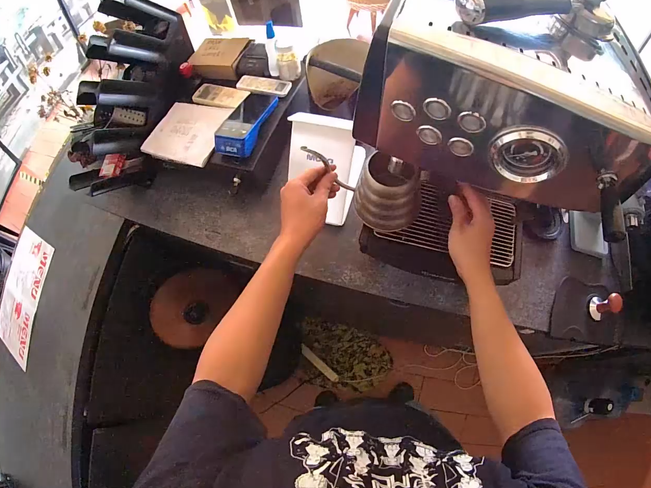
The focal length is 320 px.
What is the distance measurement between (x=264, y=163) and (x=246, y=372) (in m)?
0.470

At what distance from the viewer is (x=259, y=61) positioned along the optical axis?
698mm

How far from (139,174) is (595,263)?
1192mm

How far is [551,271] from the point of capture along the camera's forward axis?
592 millimetres

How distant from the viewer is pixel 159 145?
0.663 metres

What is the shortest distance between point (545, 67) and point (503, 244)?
0.396m

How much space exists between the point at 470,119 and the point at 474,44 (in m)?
0.061

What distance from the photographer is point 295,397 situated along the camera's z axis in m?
1.319

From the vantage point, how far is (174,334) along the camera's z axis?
84.5 centimetres

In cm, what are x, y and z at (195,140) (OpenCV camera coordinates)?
(-30.0, -22.6, 65.3)

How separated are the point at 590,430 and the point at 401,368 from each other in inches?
39.16

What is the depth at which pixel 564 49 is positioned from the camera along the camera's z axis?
0.227 metres

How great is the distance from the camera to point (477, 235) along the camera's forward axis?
402 mm

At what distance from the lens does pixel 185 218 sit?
2.324ft

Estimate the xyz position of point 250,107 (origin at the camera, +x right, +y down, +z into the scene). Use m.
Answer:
(-0.248, -0.426, 0.928)

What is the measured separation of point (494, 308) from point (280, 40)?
697mm

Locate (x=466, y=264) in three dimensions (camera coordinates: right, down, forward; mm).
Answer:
(192, 29, 406)

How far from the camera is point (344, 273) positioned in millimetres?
640
